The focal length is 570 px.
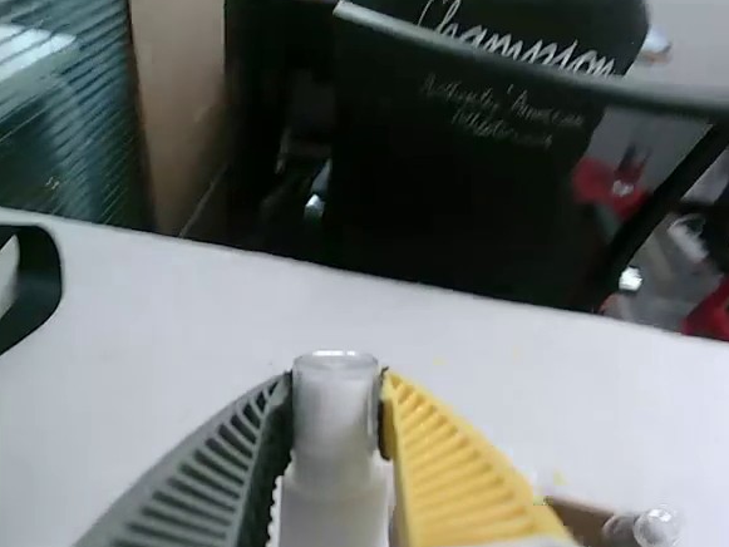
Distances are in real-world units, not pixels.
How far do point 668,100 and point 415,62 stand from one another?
11.45 inches

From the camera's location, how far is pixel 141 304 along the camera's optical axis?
0.493 metres

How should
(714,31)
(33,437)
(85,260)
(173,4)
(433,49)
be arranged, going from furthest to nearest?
(714,31), (173,4), (433,49), (85,260), (33,437)

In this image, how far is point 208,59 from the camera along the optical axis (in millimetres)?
1366

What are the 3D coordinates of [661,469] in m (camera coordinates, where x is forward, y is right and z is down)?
(0.433, 0.223, 0.147)

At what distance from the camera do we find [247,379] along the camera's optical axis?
43.9 centimetres

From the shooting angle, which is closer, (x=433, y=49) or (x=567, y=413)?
(x=567, y=413)

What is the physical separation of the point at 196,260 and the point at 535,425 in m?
0.335

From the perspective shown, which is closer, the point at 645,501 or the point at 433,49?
the point at 645,501

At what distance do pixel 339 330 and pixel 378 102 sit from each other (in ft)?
1.023

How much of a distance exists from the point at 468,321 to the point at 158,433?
274mm

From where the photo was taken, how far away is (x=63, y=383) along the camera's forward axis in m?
0.424

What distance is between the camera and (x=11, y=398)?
16.12 inches

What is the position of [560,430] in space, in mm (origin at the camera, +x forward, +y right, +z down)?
(443, 151, 121)

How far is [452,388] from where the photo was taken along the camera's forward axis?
456 millimetres

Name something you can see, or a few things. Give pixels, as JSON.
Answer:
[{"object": "dark chair", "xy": [491, 128]}]

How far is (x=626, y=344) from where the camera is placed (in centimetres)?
51.4

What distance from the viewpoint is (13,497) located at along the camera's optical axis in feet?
1.181
